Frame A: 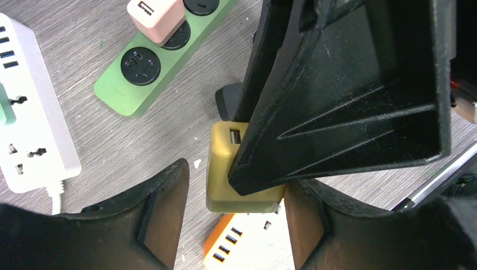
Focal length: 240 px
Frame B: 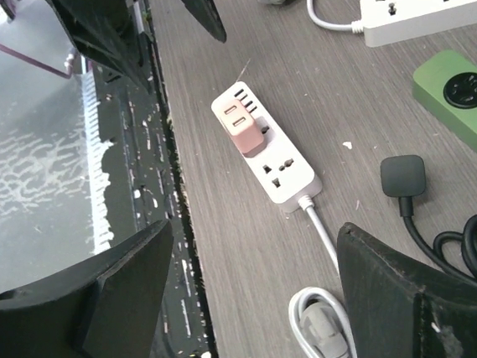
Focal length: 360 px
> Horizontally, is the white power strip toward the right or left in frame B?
right
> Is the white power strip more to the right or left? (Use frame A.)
left
